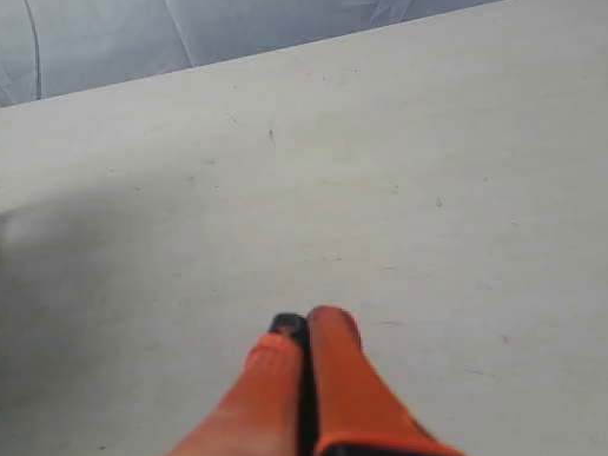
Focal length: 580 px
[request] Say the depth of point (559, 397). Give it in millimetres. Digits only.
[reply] 283
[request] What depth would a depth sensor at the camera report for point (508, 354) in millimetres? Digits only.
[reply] 308
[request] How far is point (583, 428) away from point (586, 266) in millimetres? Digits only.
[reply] 104
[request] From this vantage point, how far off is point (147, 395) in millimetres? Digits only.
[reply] 343
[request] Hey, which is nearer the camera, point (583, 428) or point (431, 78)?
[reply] point (583, 428)
